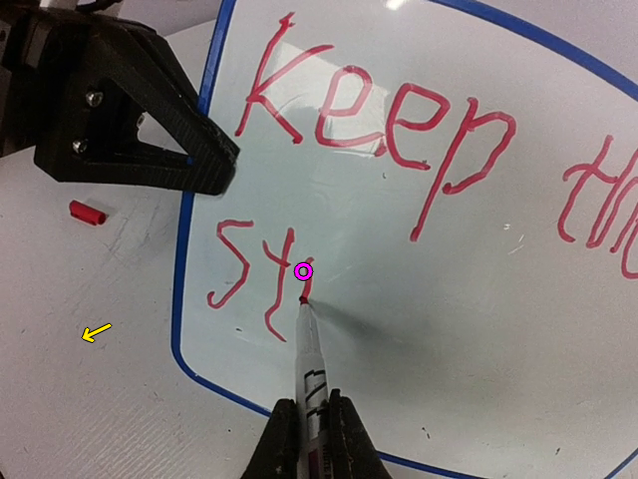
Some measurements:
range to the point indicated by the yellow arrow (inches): 8.4
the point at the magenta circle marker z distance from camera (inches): 5.6
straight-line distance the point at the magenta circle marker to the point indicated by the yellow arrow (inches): 7.5
